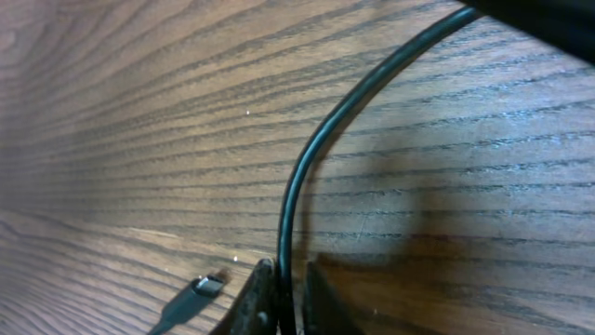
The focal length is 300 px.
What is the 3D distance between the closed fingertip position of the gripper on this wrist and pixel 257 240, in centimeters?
2.7

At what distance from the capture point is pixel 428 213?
0.307ft

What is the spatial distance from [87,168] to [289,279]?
13.0 cm

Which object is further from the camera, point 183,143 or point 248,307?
point 183,143

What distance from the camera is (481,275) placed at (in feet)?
0.284

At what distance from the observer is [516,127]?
0.284 feet

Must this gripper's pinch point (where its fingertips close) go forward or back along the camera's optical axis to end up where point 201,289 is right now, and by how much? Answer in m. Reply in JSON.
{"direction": "forward", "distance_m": 0.027}

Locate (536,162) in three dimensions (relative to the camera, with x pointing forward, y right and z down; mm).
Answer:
(84, 68, -1)

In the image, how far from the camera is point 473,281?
0.087 meters

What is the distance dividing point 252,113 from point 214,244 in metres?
0.056

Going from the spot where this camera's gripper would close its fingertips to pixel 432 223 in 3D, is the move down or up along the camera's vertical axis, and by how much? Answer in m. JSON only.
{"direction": "up", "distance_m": 0.017}

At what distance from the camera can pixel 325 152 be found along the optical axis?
0.359 ft

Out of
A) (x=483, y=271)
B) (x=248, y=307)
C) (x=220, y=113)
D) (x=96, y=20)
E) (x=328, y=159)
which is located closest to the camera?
(x=248, y=307)

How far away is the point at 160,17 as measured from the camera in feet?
0.499

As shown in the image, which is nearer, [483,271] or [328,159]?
[483,271]

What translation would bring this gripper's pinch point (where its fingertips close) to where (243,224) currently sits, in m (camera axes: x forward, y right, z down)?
(0.025, -0.020, -0.011)

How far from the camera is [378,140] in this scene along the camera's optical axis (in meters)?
0.102

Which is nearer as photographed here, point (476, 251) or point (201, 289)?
point (476, 251)

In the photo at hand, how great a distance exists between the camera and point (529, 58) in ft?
0.286

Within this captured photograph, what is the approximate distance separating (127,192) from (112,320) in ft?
0.204

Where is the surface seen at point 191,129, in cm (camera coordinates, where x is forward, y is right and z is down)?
(13.6, -4.7, -1.6)

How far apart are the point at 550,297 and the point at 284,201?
0.266 feet

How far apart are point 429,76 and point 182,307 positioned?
12.8 cm

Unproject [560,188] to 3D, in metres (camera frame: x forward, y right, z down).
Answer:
(0.081, 0.072, 0.006)

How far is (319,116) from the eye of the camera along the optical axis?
0.112m

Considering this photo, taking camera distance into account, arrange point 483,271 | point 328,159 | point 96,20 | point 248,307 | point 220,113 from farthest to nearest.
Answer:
point 96,20, point 220,113, point 328,159, point 483,271, point 248,307

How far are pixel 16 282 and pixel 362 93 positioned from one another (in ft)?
0.739
